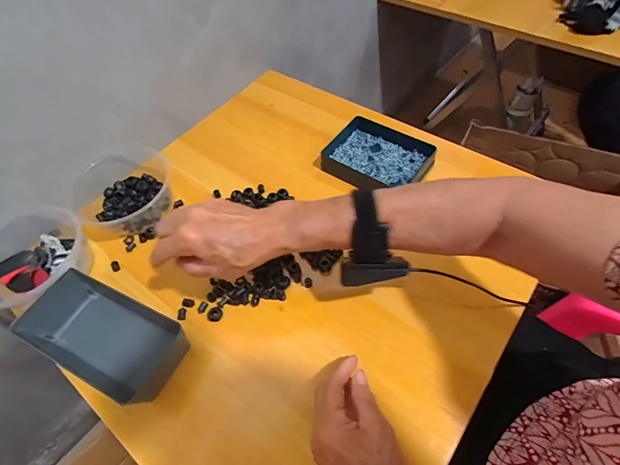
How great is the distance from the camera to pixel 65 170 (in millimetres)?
508

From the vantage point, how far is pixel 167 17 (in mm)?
531

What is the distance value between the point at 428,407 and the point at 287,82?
1.980 ft

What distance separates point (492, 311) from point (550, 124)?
117.2cm

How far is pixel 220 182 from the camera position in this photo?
1.820 ft

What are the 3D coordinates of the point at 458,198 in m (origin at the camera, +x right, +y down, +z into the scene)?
(0.130, -0.029, 0.294)

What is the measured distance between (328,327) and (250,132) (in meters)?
0.39

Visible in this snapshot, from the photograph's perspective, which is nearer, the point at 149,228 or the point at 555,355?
the point at 555,355

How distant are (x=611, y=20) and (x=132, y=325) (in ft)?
3.43

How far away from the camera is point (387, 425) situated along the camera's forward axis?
287mm

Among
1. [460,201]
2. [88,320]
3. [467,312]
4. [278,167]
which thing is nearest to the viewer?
[460,201]

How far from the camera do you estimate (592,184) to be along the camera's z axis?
2.827 ft

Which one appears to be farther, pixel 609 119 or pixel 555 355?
pixel 609 119

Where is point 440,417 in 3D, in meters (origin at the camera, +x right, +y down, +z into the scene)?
(0.134, 0.190, 0.335)

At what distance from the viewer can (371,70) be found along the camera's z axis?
1055mm

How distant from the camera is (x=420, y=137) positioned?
551 mm

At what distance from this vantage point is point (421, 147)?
52.7 centimetres

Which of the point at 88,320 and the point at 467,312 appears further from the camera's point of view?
the point at 88,320

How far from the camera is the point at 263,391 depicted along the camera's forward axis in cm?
36.6

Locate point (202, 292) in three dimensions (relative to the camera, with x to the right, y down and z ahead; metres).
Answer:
(-0.137, 0.078, 0.440)

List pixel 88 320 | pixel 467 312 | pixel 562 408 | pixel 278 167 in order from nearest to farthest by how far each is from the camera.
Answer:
pixel 562 408 < pixel 467 312 < pixel 88 320 < pixel 278 167

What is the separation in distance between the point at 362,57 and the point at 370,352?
0.89m

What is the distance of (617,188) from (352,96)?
74.3 cm
